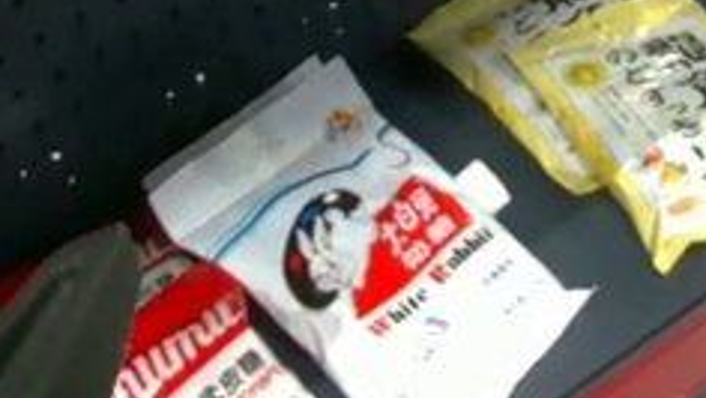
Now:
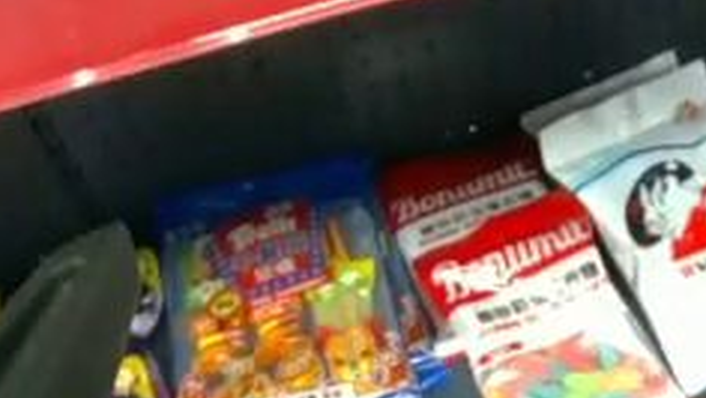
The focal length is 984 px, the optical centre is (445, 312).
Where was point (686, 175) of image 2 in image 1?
[352, 204]
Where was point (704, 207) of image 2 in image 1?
[383, 239]
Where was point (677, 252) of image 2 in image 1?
[362, 306]
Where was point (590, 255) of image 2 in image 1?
[249, 341]
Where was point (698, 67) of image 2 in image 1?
[338, 65]
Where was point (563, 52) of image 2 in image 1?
[173, 87]
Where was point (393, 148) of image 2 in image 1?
out of view
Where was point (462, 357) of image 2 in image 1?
out of view
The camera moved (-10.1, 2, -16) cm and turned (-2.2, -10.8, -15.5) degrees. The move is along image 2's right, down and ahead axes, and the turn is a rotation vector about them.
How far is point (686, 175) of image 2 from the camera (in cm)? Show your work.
Match in image 1: (352, 204)
Lens distortion: small
Without the rotation = (352, 204) rotated by (2.2, 10.8, 15.5) degrees = (574, 170)
Parallax in x = 574 − 686 = -112 px
Pixels from centre = 574 − 445 = 129 px
Depth = (focal length × move right − pixels from centre × move ahead) / parallax = (984 × (-10.1) − 129 × (-16)) / (-112) = (-9938.4 − (-2064)) / (-112) = -7874.4 / (-112) = 70.3 cm
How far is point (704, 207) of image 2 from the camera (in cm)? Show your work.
Match in image 1: (383, 239)
Lens distortion: small
Without the rotation = (383, 239) rotated by (2.2, 10.8, 15.5) degrees = (594, 212)
Parallax in x = 594 − 704 = -110 px
Pixels from centre = 594 − 445 = 149 px
Depth = (focal length × move right − pixels from centre × move ahead) / parallax = (984 × (-10.1) − 149 × (-16)) / (-110) = (-9938.4 − (-2384)) / (-110) = -7554.4 / (-110) = 68.7 cm
